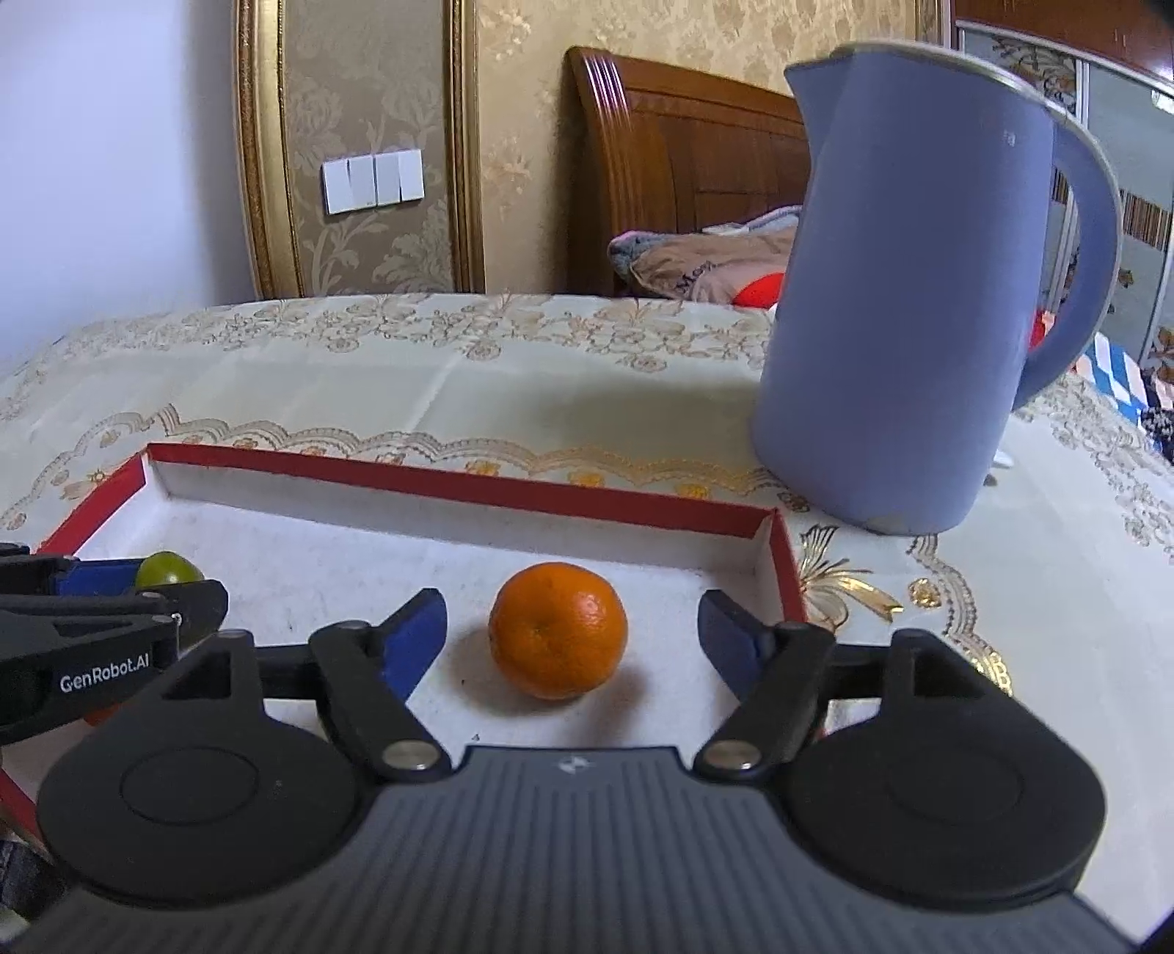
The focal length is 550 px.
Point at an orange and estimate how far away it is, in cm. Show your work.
Pixel: (558, 630)
Opposite edges: (493, 605), (621, 658)
Apparent size = √((621 − 493)² + (658 − 605)²) = 139 px
Physical size ≈ 4.4 cm
Depth = focal length × physical size ÷ apparent size = 550 × 4.4 ÷ 139 = 17.4 cm
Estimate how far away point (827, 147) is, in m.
0.207
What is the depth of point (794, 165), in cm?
130.3
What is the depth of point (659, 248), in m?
0.968
